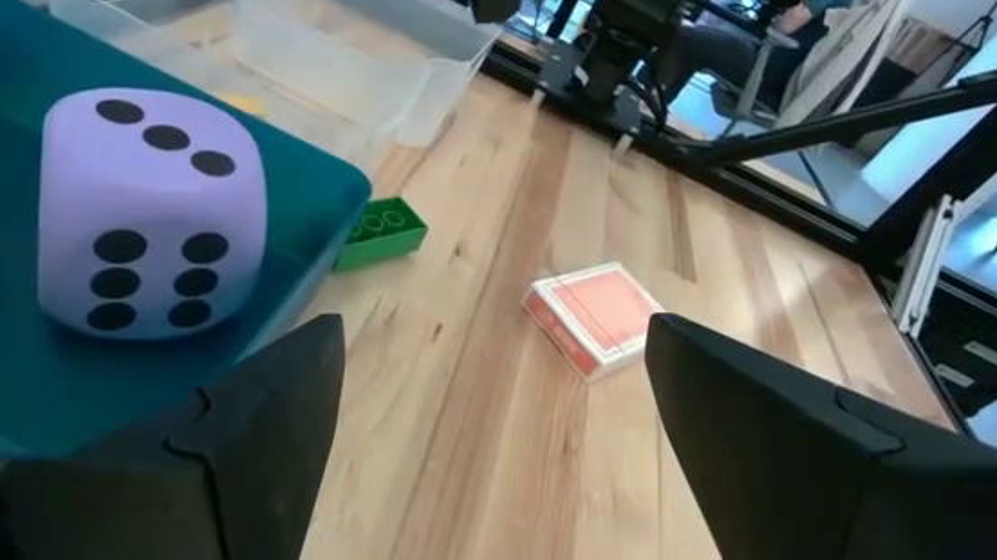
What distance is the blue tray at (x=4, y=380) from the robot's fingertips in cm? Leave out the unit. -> 21.1
